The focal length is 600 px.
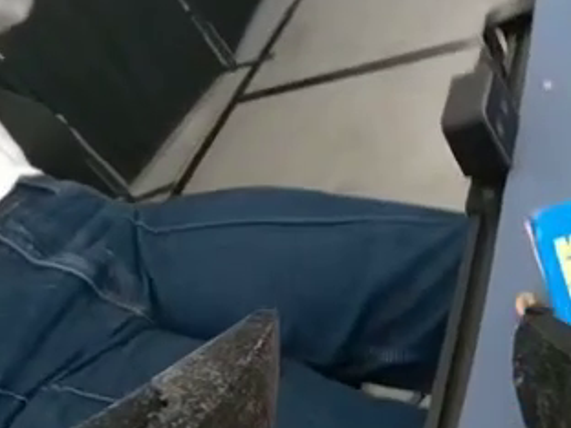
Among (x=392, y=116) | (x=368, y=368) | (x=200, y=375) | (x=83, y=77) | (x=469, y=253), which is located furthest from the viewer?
(x=83, y=77)

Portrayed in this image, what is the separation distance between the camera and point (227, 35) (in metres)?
2.916

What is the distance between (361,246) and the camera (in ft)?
1.559

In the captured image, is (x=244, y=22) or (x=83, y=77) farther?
(x=244, y=22)

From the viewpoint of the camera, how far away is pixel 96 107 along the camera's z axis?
2413 millimetres

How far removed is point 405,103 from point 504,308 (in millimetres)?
1700

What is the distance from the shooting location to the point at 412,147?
1.721 metres

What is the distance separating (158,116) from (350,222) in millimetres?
2245

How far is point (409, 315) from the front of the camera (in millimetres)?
448

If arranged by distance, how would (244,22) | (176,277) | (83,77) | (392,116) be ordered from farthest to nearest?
1. (244,22)
2. (83,77)
3. (392,116)
4. (176,277)

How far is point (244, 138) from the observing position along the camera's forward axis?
2321 mm

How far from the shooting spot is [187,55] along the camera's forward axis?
8.878ft

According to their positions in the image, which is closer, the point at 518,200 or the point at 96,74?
the point at 518,200

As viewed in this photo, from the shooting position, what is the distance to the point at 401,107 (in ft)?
6.216

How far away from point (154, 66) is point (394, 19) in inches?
40.48

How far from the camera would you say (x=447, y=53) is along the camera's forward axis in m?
1.957

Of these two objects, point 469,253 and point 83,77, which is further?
point 83,77

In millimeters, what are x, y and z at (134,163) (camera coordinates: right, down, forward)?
(-629, -210, 2554)

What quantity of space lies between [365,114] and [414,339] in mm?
1599

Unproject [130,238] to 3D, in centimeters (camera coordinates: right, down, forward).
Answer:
(-14.2, 2.3, 56.1)

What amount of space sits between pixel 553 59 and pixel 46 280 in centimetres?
41.8

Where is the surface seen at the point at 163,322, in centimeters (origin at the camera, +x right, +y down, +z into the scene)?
(-10.7, 9.7, 53.2)

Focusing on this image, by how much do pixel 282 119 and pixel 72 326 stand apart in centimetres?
183.0
